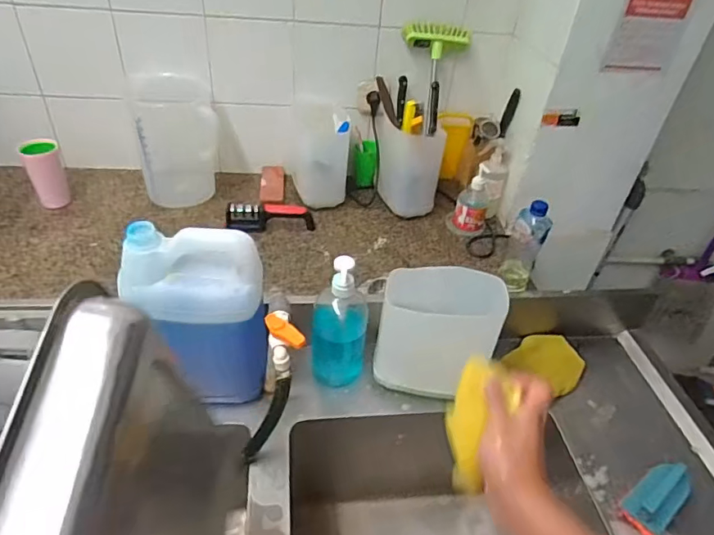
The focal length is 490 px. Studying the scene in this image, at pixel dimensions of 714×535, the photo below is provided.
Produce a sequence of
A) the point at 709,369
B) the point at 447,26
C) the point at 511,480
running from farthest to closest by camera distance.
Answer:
the point at 709,369 → the point at 447,26 → the point at 511,480

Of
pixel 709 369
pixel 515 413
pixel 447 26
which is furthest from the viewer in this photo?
pixel 709 369

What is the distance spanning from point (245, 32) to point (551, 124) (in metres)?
0.727

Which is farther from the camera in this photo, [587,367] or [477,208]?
[477,208]

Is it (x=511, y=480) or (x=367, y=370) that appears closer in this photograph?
(x=511, y=480)

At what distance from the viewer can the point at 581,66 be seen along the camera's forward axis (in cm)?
100.1

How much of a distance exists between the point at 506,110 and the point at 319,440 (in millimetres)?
883

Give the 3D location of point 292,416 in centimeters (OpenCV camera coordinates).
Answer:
(-10.6, 24.7, 81.4)

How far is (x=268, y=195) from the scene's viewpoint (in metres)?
1.253

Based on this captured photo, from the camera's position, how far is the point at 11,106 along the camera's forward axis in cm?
119.8

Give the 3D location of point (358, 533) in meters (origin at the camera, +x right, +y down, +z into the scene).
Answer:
(0.002, 0.517, 0.954)

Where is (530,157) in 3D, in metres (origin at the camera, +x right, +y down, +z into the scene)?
(0.403, -0.255, 1.139)

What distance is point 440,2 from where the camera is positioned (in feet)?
3.727

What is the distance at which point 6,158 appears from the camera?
127.8cm

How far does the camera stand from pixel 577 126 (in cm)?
108.6

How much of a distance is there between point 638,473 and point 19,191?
55.44 inches

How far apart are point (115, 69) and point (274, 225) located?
52.6 cm

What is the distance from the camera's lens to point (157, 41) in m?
1.137

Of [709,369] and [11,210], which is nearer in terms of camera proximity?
[11,210]

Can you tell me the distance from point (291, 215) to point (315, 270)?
0.161 metres

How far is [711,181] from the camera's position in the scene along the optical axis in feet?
4.607

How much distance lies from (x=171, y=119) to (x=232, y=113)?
18.7cm

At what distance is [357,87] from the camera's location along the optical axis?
1230 millimetres
